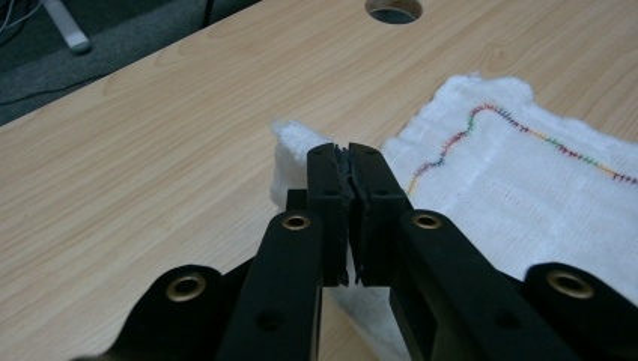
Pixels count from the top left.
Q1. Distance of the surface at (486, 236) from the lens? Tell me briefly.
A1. 0.175m from the camera.

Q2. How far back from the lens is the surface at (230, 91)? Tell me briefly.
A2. Its depth is about 0.231m.

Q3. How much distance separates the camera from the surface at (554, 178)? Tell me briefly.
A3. Close to 0.195m.

